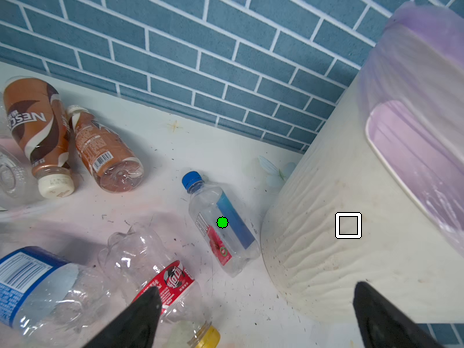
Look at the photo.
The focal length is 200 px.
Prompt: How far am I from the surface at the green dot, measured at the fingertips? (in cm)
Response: approximately 18.9 centimetres

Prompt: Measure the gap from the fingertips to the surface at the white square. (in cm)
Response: approximately 13.7 centimetres

